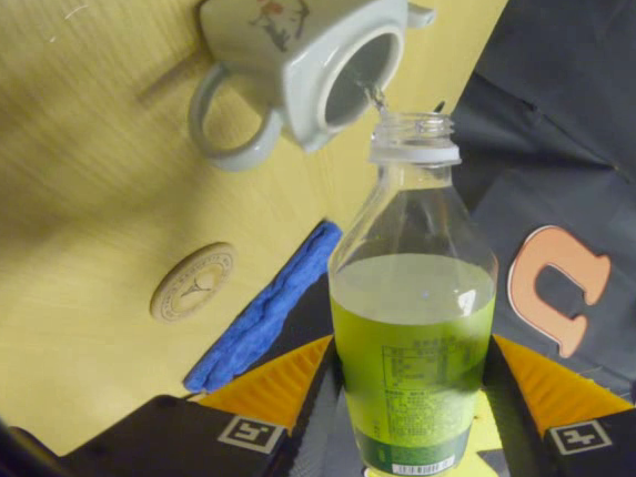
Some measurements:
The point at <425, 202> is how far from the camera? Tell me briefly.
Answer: Somewhere near 11.1 cm.
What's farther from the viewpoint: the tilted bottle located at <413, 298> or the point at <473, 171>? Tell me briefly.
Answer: The point at <473, 171>, I'd say.
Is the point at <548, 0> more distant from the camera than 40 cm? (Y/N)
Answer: Y
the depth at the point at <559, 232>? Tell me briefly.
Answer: I'd say 78.0 cm.
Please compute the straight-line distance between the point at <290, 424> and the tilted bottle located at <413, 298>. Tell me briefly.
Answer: It comes to 5.9 cm.
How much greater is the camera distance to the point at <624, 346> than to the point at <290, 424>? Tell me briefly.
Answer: 62.8 cm farther.
